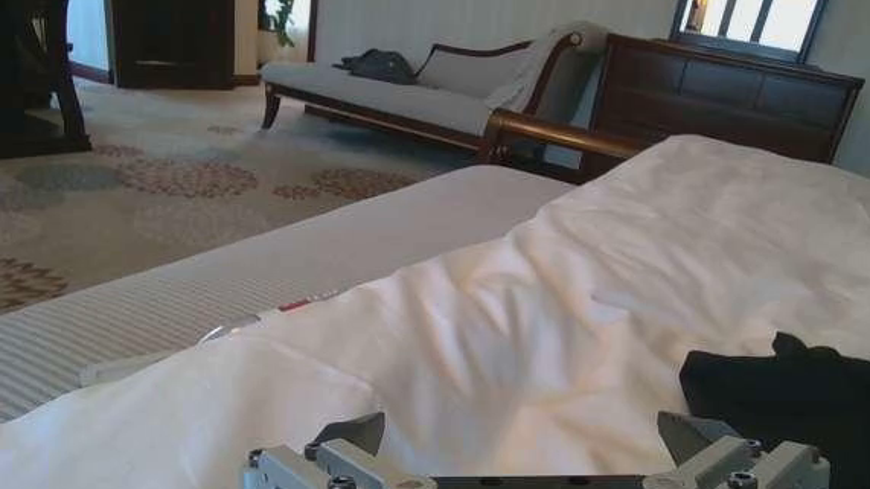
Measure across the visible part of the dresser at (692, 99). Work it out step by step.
Physical span ≈ 108.8 cm
Endpoints: (598, 83), (844, 126)
Apparent span = sqrt((844 - 598)^2 + (126 - 83)^2) = 250 px
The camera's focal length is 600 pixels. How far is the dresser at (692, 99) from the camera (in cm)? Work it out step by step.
Depth = focal length * physical span / apparent span = 600 * 108.8 / 250 = 261.1 cm
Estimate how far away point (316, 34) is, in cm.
383.7
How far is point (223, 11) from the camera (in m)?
3.95
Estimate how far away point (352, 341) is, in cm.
32.2
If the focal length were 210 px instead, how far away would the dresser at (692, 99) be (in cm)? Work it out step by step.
Depth = focal length * physical span / apparent span = 210 * 108.8 / 250 = 91.4 cm
